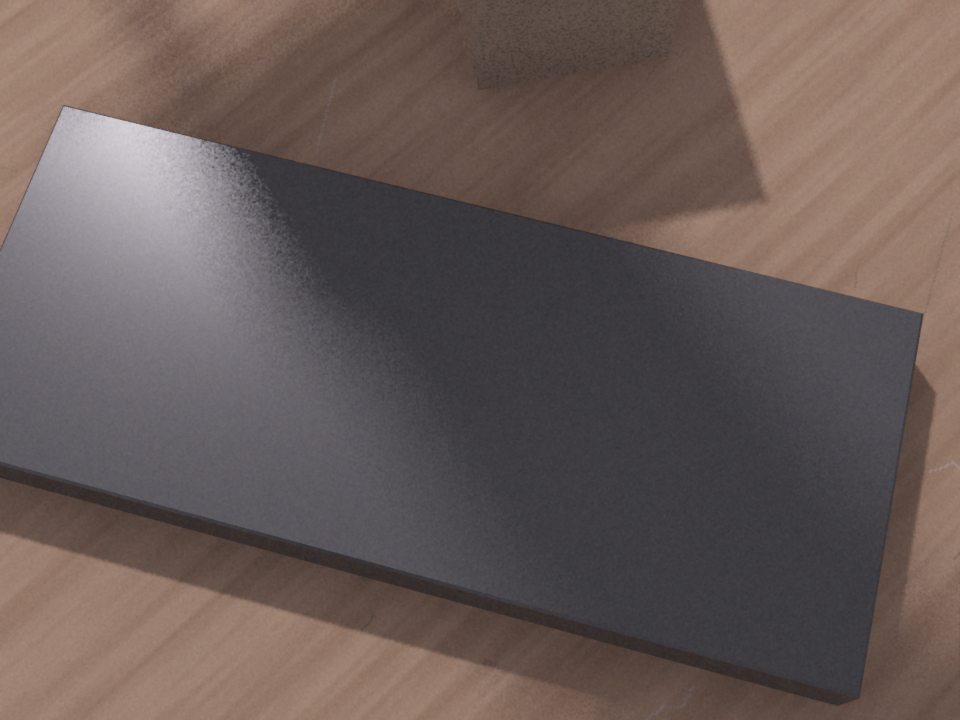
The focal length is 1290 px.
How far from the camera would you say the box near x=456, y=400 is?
34.6 cm
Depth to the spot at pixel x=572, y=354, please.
35.0 cm
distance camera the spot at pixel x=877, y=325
35.3 cm
